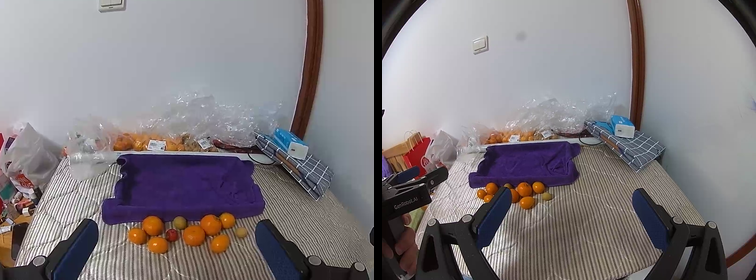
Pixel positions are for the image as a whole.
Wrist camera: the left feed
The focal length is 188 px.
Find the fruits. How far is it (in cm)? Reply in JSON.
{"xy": [187, 233], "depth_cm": 33.5}
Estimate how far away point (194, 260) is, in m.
0.311
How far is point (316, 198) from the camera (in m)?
0.455
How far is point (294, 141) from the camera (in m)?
0.568
